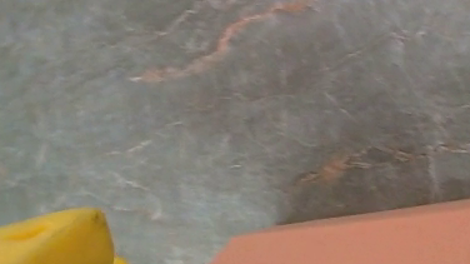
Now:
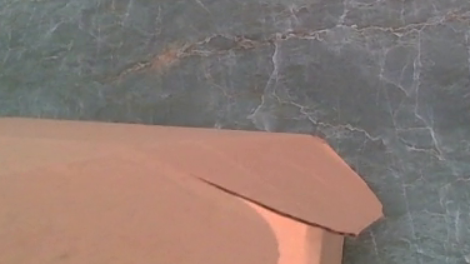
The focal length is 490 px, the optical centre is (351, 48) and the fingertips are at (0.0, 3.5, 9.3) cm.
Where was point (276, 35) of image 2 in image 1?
[428, 148]
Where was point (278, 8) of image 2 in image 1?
[422, 118]
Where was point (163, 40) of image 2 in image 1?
[323, 151]
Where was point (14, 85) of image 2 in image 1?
[216, 190]
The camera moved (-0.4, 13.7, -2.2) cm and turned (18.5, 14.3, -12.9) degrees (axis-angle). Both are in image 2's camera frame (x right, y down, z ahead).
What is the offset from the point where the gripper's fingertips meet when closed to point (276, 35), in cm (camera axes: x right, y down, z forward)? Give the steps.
Match in image 1: (428, 148)
Lens distortion: small
Without the rotation = (428, 148) rotated by (-18.5, -14.3, 12.9) degrees = (260, 333)
Shift in y = 333 - 35 = 298 px
Pixels from centre = 333 - 48 = 285 px
Depth = (focal length * move down - pixels from centre * move ahead) / shift = (490 * 13.7 - 285 * (-2.2)) / 298 = (6713 - (-627)) / 298 = 7340 / 298 = 24.6 cm
Right of the camera = (x - centre x) * depth / focal length = (276 - 351) * 24.6 / 490 = -3.8 cm
Down from the camera = (y - centre y) * depth / focal length = (35 - 48) * 24.6 / 490 = -0.7 cm
Offset = (right, down, depth) - fingertips = (-3.8, -0.7, 24.6) - (0.0, 3.5, 9.3) = (-3.8, -4.2, 15.3) cm
Between the fingers? no
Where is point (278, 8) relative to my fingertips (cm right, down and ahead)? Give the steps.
Match in image 1: (422, 118)
Lens distortion: small
Without the rotation = (422, 118) rotated by (-18.5, -14.3, 12.9) degrees = (261, 295)
Shift in y = 295 - 8 = 287 px
Pixels from centre = 295 - 48 = 247 px
Depth = (focal length * move down - pixels from centre * move ahead) / shift = (490 * 13.7 - 247 * (-2.2)) / 287 = (6713 - (-543.4)) / 287 = 7256.4 / 287 = 25.3 cm
Right of the camera = (x - centre x) * depth / focal length = (278 - 351) * 25.3 / 490 = -3.8 cm
Down from the camera = (y - centre y) * depth / focal length = (8 - 48) * 25.3 / 490 = -2.1 cm
Offset = (right, down, depth) - fingertips = (-3.8, -2.1, 25.3) - (0.0, 3.5, 9.3) = (-3.8, -5.6, 16.0) cm
Between the fingers? no
